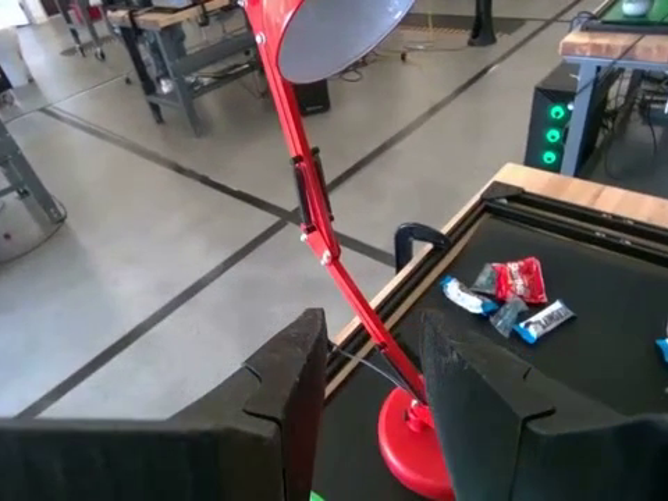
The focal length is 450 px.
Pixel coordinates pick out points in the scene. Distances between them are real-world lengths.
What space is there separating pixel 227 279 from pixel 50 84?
4529mm

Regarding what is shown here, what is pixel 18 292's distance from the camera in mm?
2324

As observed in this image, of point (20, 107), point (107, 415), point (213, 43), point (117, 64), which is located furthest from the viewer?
point (117, 64)

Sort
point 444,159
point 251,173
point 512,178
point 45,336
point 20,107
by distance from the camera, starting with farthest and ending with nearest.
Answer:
point 20,107 > point 251,173 > point 444,159 > point 45,336 > point 512,178

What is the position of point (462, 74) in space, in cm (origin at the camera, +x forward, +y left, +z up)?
(370.4, -106.1, 145.3)

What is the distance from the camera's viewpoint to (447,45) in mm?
4318

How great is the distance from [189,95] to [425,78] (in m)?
1.898

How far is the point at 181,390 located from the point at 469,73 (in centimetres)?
330.4

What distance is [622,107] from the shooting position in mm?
2301

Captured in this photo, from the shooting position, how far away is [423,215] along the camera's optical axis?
2320 millimetres

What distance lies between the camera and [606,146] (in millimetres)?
2195

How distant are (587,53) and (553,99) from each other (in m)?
0.583

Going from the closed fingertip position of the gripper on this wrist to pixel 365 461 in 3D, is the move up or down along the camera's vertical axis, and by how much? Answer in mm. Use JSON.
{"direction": "down", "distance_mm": 224}

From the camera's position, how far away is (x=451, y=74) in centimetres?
373.9

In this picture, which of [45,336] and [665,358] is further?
[45,336]

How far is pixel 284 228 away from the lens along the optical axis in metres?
2.407

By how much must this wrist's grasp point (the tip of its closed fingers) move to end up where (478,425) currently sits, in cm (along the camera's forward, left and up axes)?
(-3.7, -1.3, -0.8)

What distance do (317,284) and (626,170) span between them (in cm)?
158.4

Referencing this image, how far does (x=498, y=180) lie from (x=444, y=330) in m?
0.874

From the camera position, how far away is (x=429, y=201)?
2.400 metres

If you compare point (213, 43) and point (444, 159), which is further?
point (213, 43)

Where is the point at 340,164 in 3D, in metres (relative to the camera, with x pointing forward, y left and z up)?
(2.859, -0.040, 0.542)

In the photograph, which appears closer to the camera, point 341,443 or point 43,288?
point 341,443

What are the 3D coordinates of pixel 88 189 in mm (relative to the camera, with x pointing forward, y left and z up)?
(3105, 1696, 419)

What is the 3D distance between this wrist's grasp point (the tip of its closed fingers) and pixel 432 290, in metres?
0.618

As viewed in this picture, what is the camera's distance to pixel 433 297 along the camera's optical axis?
69.8 cm

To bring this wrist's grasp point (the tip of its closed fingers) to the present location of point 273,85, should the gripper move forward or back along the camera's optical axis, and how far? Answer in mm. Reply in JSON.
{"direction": "forward", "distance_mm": 292}
